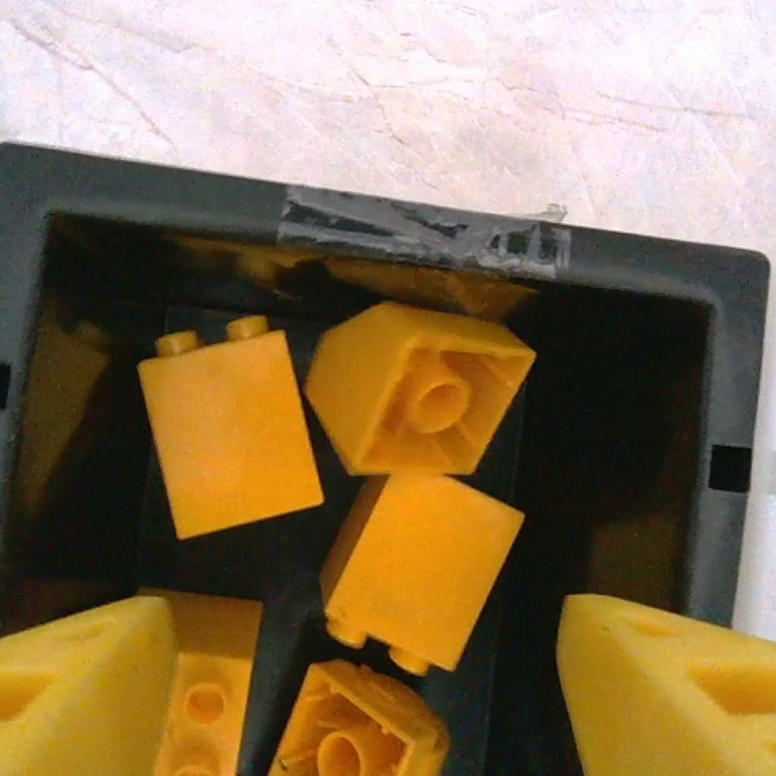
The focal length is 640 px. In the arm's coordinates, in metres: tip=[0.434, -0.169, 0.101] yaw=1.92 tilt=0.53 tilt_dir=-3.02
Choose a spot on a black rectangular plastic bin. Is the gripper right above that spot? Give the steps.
Black rectangular plastic bin: pixel (619, 451)
Going straight down, the gripper lands at: (338, 568)
Offset right in the image ≈ 0.052 m
Offset up in the image ≈ 0.025 m
Image right, in the arm's axes = (cos(yaw), sin(yaw)) = (cos(1.92), sin(1.92)) = (-0.342, 0.940)
Image up, in the arm's axes = (-sin(yaw), cos(yaw)) = (-0.940, -0.342)
Move = offset right × image right + offset up × image up = 0.052 × (-0.342, 0.940) + 0.025 × (-0.940, -0.342) = (-0.041, 0.040) m
New position = tip + move = (0.434, -0.169) + (-0.041, 0.040) = (0.393, -0.129) m
Length of the move = √((-0.041)² + 0.040²) = 0.057 m
Lined up (within 0.02 m)? 0.057 ≥ 0.02, so no
